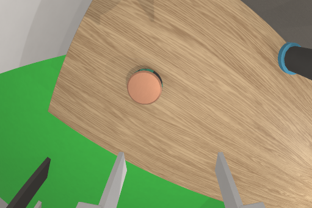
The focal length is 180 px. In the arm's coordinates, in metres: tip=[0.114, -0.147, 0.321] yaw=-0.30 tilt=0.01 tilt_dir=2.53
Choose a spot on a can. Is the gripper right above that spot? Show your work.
Can: pixel (145, 86)
Going straight down, the gripper lands at: (172, 71)
Offset right in the image ≈ -0.063 m
Offset up in the image ≈ -0.029 m
Image right, in the arm's axes = (cos(yaw), sin(yaw)) = (cos(-0.30), sin(-0.30)) = (0.955, -0.296)
Image up, in the arm's axes = (-sin(yaw), cos(yaw)) = (0.296, 0.955)
Move = offset right · image right + offset up · image up = -0.063 · (0.955, -0.296) + (-0.029) · (0.296, 0.955) = (-0.069, -0.009) m
Target = tip + move = (0.114, -0.147) + (-0.069, -0.009) = (0.045, -0.156) m
Distance to move = √((-0.069)² + (-0.009)²) = 0.070 m
Lined up (within 0.02 m)? 0.070 ≥ 0.02, so no
